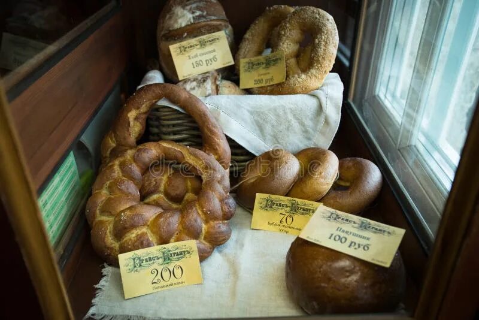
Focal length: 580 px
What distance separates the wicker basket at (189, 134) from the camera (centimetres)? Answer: 86.2 centimetres
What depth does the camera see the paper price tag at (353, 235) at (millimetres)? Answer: 666 millimetres
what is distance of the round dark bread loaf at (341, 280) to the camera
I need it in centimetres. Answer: 64.7 centimetres
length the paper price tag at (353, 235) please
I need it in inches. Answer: 4.2 inches
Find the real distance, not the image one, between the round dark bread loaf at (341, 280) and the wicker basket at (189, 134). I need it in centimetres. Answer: 33.3 centimetres
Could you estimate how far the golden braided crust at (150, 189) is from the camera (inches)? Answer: 31.7 inches
